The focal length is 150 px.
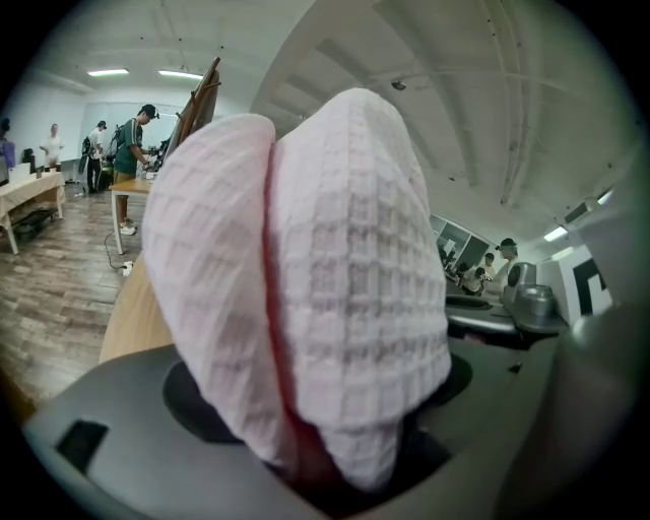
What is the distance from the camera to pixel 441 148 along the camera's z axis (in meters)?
3.138

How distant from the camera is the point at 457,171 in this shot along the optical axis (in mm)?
3572

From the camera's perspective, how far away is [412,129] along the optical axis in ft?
9.916
